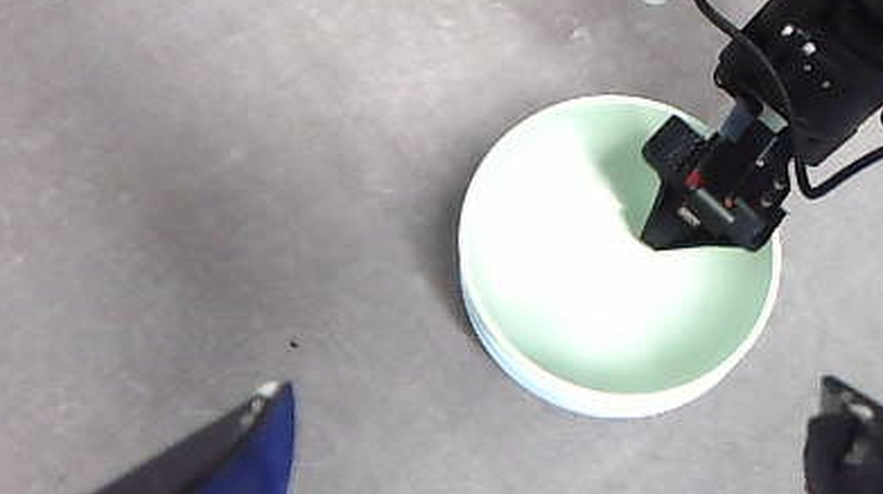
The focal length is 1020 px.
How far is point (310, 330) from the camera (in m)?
0.486
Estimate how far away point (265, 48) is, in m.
0.551
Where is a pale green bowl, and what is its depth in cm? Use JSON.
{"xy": [615, 330], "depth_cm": 48.3}
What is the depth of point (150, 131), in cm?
52.2
